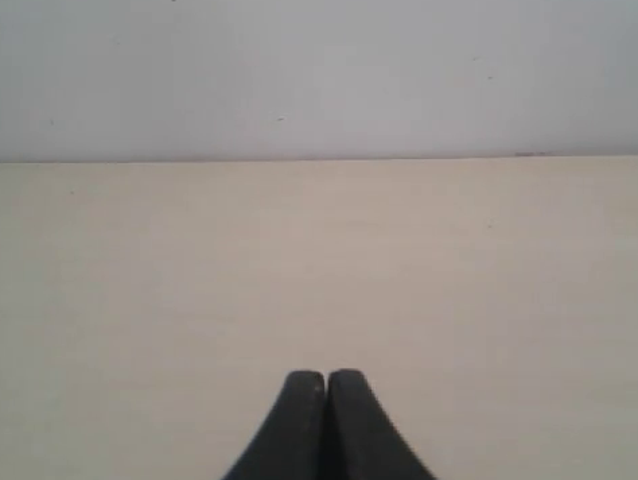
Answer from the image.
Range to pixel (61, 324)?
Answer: 0.481m
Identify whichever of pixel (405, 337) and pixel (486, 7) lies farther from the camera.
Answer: Pixel (486, 7)
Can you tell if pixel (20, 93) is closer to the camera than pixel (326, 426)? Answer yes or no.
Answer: No
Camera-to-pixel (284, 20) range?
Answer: 0.631m
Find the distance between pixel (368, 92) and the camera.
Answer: 0.662m
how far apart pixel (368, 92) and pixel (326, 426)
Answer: 0.593m
